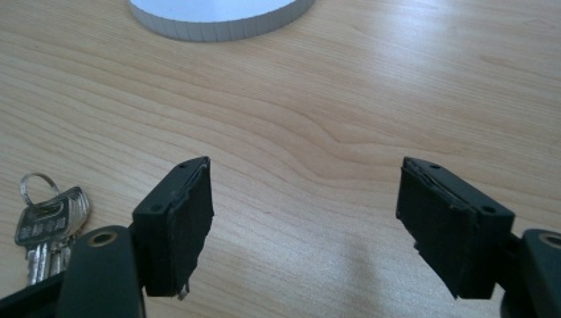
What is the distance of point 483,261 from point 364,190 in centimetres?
8.0

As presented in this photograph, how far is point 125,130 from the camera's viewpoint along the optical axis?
0.168 metres

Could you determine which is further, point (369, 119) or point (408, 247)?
point (369, 119)

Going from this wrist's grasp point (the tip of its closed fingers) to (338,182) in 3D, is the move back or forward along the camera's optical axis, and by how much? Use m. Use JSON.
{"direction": "forward", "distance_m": 0.035}

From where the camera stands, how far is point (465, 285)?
0.221 ft

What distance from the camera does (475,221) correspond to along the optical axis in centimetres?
6.4

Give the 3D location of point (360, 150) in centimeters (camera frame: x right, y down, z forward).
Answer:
(4.4, -0.5, 15.8)

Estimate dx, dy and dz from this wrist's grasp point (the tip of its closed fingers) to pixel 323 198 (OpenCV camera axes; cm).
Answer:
(1.3, 1.3, 3.1)

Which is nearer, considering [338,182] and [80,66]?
[338,182]

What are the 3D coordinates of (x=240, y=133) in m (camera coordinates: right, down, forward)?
(-0.023, -0.015, 0.166)

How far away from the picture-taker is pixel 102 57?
205 millimetres

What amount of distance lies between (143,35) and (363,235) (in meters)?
0.211

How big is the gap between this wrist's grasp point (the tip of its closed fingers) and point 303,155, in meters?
0.045

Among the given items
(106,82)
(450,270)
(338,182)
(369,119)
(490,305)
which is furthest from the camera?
(106,82)

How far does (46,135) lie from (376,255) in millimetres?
192

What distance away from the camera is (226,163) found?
0.509 feet

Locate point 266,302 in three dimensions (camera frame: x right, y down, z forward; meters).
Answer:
(-0.006, 0.059, 0.118)

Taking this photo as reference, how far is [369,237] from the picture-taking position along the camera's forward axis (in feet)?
0.434

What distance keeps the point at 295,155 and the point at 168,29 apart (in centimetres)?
14.2

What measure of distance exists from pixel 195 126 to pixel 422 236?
132mm

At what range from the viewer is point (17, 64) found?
0.665 feet

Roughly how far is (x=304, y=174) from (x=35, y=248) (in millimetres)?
124

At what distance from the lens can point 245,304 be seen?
118 millimetres

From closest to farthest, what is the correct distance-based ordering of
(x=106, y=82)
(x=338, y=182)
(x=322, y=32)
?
(x=338, y=182) → (x=106, y=82) → (x=322, y=32)

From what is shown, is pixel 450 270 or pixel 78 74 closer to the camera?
pixel 450 270

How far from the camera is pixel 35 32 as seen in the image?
8.80 inches

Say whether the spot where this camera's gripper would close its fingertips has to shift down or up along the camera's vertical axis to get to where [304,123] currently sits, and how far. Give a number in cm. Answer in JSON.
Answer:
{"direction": "up", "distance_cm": 2.7}
